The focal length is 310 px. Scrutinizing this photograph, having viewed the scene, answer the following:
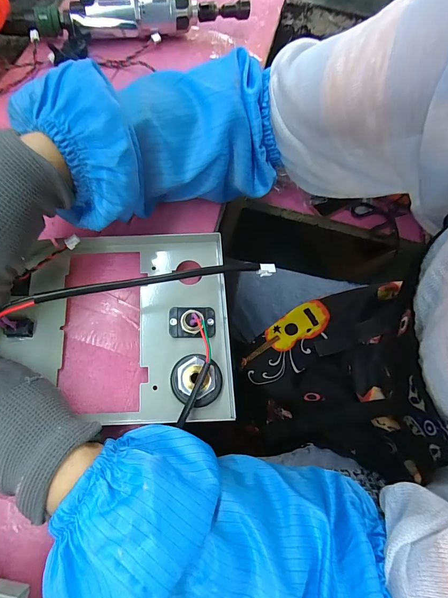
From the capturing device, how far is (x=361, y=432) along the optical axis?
0.38 meters

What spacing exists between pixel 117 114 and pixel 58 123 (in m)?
0.04

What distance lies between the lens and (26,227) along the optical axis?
163mm

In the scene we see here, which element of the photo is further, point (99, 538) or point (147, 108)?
point (147, 108)

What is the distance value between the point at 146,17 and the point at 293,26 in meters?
0.24

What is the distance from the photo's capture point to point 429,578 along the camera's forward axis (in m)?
0.17

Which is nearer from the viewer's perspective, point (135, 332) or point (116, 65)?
point (135, 332)

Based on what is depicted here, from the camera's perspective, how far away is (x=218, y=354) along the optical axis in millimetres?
238

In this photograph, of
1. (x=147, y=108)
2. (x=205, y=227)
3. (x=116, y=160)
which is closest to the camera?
(x=116, y=160)

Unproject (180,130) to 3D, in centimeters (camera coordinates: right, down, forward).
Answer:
(-3.7, -12.6, 23.1)

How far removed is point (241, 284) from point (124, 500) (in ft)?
1.23

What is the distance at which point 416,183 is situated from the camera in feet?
0.89

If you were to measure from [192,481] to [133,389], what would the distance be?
3.36 inches

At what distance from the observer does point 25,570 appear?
17.2 cm

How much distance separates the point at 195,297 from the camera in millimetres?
250

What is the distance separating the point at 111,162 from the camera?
0.18 meters

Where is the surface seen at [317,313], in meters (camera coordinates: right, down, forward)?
(0.126, 0.024, 0.468)

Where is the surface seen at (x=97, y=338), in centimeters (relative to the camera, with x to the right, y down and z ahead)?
(-10.7, 3.3, 23.7)

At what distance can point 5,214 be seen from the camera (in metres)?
0.15

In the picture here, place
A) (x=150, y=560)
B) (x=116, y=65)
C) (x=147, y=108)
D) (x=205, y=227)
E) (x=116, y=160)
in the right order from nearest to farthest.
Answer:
(x=150, y=560) < (x=116, y=160) < (x=147, y=108) < (x=205, y=227) < (x=116, y=65)

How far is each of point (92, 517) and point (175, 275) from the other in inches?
6.11

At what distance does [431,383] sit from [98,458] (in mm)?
223

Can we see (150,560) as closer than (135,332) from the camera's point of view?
Yes
